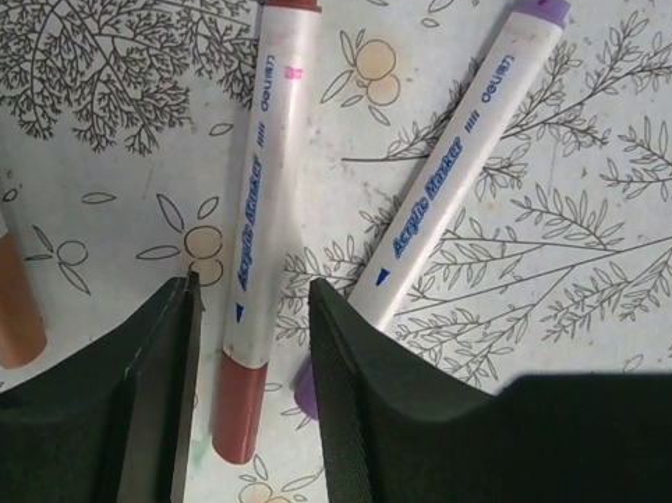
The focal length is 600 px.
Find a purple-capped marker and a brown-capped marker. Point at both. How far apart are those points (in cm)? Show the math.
Purple-capped marker: pixel (446, 174), depth ≈ 14.9 cm
Brown-capped marker: pixel (268, 190), depth ≈ 14.0 cm
Difference in the image plane ≈ 4.5 cm
Depth difference = 14.9 − 14.0 = 0.9 cm
Distance = √(difference in the image plane² + depth difference²) = √(4.5² + 0.9²) = 4.6 cm
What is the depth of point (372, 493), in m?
0.07
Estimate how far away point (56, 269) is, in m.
0.14
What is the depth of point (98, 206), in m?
0.14
